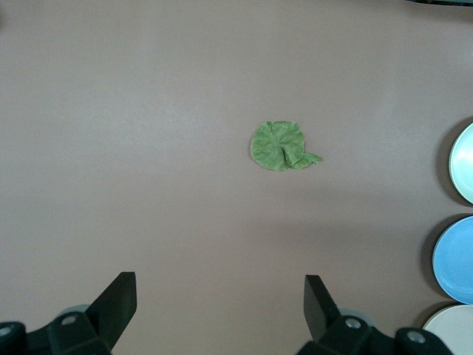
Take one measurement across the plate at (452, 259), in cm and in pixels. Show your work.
True size: about 16.4 cm
Edges: (452, 224), (452, 297)
Size in the image = 297 - 224 = 73 px
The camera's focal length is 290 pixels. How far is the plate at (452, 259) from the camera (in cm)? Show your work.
Distance from the camera = focal length * true size / size in the image = 290 * 16.4 / 73 = 65.2 cm
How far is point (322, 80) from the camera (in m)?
0.600
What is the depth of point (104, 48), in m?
0.600
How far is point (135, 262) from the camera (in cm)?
63.9
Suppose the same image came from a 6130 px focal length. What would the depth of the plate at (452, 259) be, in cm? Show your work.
Distance from the camera = focal length * true size / size in the image = 6130 * 16.4 / 73 = 1377.2 cm
